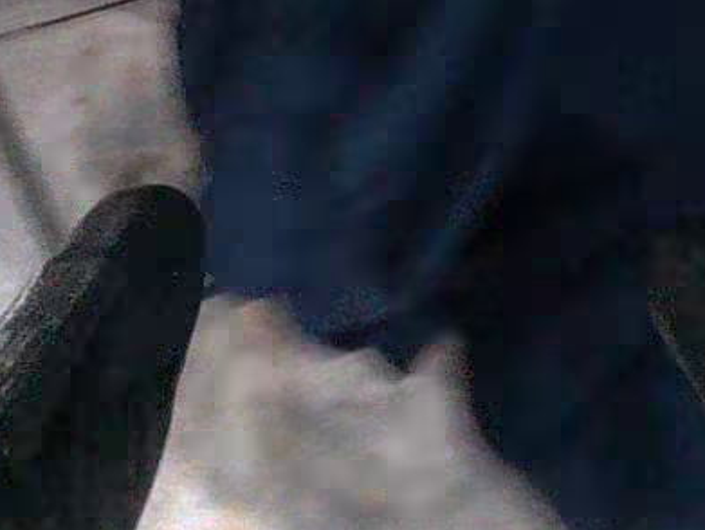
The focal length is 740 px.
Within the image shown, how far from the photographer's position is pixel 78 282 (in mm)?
72

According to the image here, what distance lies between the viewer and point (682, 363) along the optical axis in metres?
0.098

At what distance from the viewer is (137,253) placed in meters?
0.080

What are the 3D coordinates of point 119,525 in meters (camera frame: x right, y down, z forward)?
(-0.024, 0.026, 0.078)

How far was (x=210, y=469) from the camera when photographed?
2.696 ft

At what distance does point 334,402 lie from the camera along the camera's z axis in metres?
0.875

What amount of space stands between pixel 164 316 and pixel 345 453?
778 mm

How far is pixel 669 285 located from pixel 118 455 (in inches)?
2.61

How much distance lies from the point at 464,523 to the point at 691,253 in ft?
2.518

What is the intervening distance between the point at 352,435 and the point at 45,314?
807 millimetres

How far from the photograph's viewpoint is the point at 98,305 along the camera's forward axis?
2.76 inches

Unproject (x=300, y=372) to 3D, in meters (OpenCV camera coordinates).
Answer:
(-0.062, 0.127, 0.896)

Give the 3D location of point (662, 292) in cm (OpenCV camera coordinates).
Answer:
(4.0, 0.4, 9.2)

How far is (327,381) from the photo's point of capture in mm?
890

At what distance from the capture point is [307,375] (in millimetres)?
894

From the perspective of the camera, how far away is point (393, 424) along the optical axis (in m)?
0.861

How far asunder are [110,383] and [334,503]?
30.42 inches
